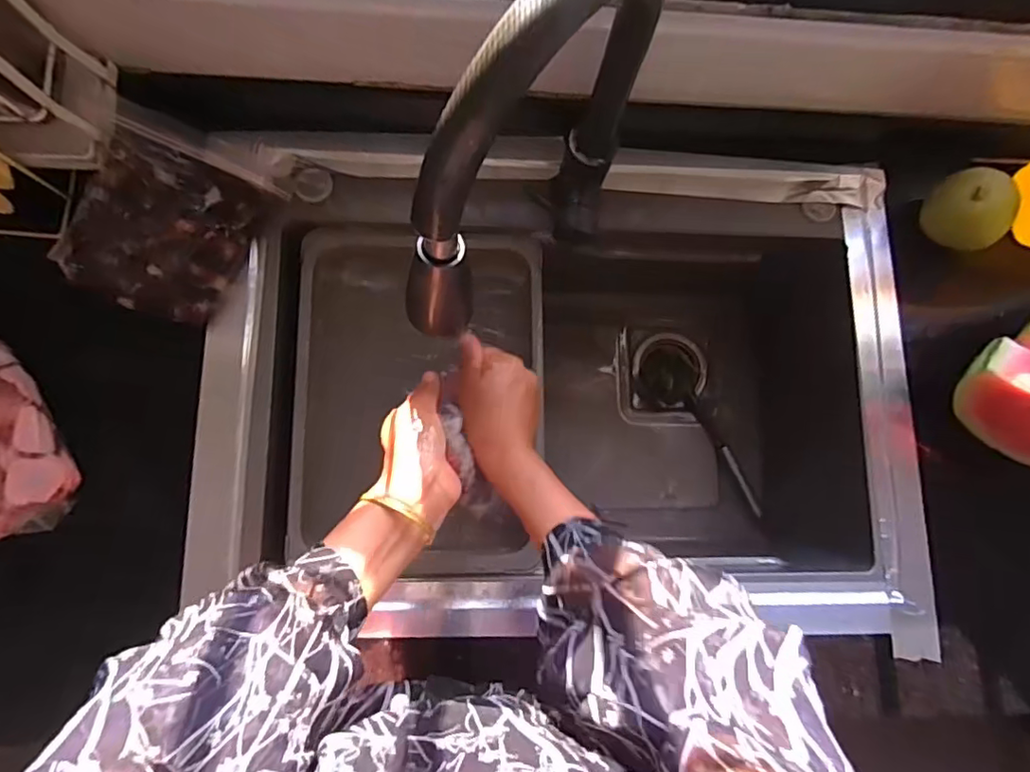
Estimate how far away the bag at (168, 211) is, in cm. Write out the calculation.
Edges: (204, 133), (124, 307)
Actual size ≈ 18.0 cm
Size in the image = √((204 - 124)² + (307 - 133)²) = 192 px
Focal length ≈ 570 px
Distance from the camera = focal length × actual size / size in the image = 570 × 18.0 / 192 = 53.4 cm
